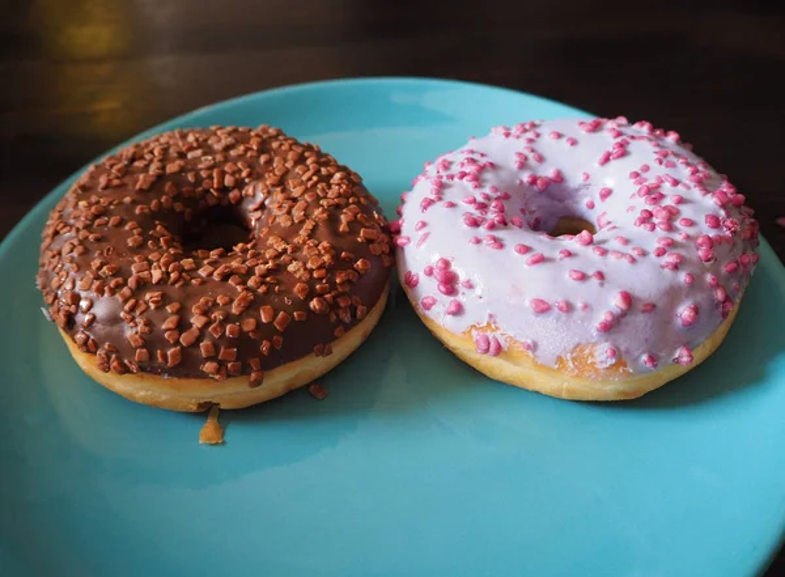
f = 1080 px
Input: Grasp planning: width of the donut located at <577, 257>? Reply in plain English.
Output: Just about 9.0 cm.
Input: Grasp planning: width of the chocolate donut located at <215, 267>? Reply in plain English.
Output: Just about 8.9 cm.
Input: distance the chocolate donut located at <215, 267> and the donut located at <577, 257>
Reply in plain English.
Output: 9.0 cm
